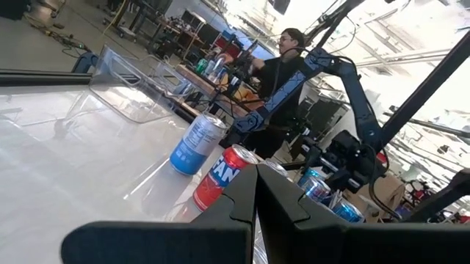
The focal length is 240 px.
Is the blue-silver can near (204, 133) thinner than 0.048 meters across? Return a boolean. false
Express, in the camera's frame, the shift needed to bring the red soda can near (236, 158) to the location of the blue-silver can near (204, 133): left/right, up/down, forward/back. 0.060 meters left / 0.040 meters up / 0.071 meters forward
